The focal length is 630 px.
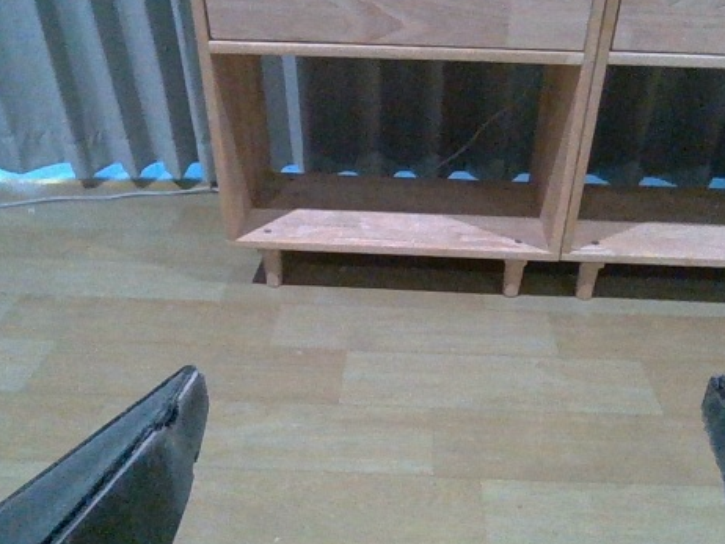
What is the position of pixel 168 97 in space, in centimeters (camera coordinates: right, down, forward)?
(-38.5, -34.8, 126.4)

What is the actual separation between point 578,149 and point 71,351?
2.780ft

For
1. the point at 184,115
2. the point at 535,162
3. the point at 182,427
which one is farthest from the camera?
the point at 184,115

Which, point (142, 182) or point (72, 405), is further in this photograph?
point (142, 182)

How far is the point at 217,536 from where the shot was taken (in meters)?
0.737

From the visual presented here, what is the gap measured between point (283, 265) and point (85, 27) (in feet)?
1.905

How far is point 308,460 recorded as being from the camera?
0.828 m

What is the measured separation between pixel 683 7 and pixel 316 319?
720mm

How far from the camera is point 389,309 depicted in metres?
1.105

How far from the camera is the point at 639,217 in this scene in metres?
1.102

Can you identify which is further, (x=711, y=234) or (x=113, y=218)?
(x=113, y=218)

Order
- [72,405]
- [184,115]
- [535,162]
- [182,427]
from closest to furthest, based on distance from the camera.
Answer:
[182,427] < [72,405] < [535,162] < [184,115]

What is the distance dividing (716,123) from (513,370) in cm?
62.3

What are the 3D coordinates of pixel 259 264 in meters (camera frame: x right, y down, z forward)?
(-0.195, -0.015, 1.215)

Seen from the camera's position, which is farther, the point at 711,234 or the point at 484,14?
the point at 711,234

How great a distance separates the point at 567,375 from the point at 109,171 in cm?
103.6

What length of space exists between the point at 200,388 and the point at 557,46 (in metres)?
0.847

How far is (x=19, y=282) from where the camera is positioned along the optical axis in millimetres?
1172

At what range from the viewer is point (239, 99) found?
40.22 inches

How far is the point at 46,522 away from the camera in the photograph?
2.72 inches

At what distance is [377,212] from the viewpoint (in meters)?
1.144

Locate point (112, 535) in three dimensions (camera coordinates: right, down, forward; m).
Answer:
(-0.030, 0.032, 0.077)

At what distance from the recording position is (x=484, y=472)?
0.803 meters
